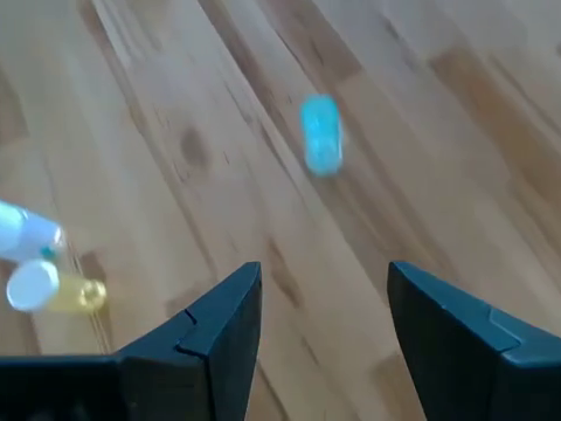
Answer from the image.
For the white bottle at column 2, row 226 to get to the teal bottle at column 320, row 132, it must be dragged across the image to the right.
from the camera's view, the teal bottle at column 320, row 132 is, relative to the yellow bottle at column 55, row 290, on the right.
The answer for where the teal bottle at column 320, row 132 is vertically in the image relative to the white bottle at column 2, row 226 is up.
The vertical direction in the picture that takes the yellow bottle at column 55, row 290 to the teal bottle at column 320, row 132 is up.
